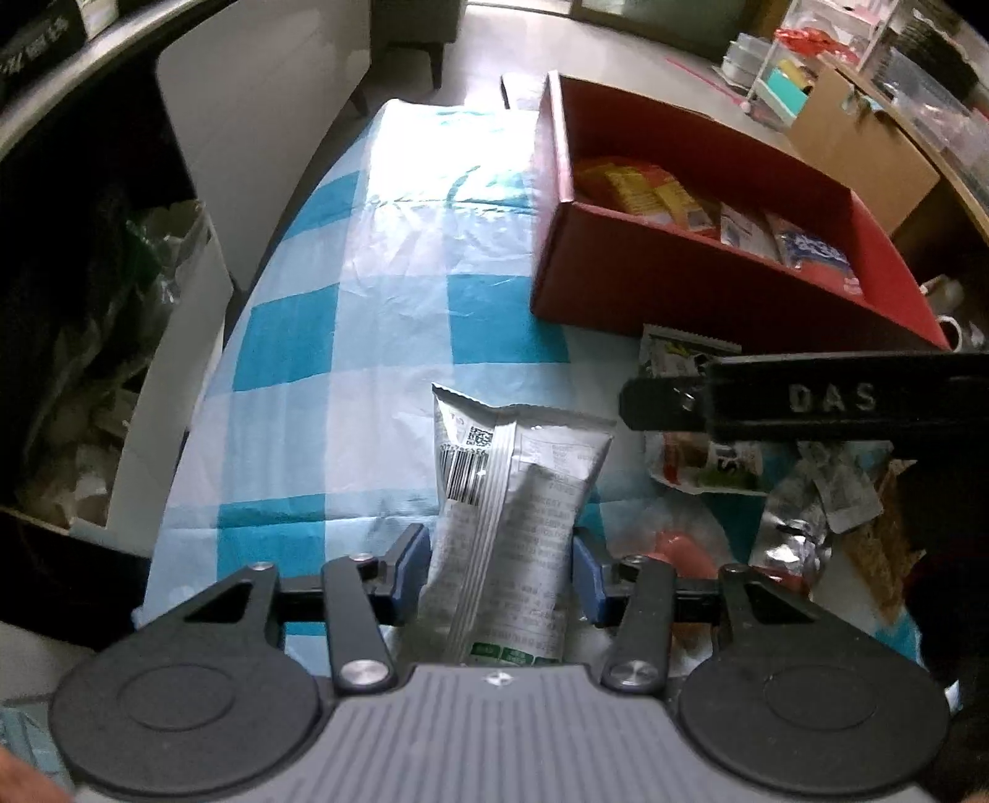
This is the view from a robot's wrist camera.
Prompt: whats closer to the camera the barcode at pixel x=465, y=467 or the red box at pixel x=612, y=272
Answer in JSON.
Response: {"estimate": "barcode"}

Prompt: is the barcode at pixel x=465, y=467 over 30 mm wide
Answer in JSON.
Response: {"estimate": false}

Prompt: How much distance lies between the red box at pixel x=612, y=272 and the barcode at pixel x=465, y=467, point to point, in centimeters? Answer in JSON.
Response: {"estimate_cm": 10.8}

